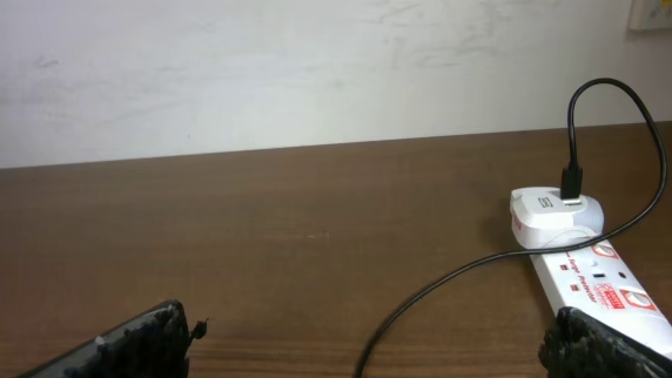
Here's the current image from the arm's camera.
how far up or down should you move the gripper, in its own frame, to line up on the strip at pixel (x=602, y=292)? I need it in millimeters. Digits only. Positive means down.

115

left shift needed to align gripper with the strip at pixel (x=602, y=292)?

no

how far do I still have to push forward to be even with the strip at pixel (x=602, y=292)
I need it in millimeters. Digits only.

146

